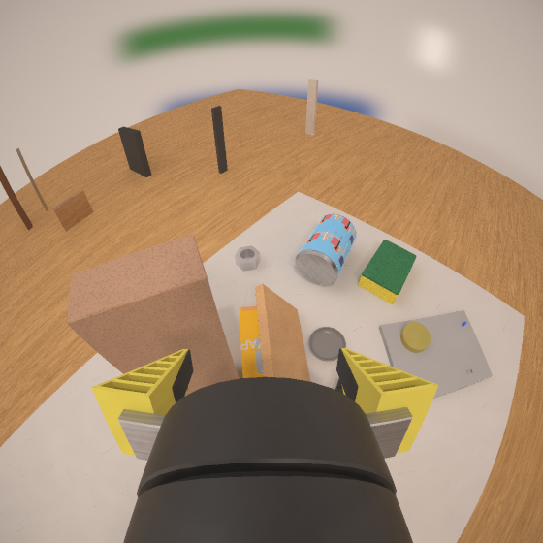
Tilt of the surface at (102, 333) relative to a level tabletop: 90 degrees
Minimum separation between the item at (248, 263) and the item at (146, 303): 16.9 centimeters
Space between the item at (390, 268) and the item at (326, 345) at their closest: 9.9 centimeters
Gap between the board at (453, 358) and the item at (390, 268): 3.9 centimeters
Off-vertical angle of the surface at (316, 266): 0 degrees
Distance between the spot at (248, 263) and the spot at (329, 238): 14.0 centimeters
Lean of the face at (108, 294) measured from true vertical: 90 degrees
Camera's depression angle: 50 degrees
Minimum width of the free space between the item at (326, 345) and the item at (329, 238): 7.3 centimeters
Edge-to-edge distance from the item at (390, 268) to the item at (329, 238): 3.3 centimeters
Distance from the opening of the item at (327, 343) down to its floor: 0.6 centimeters
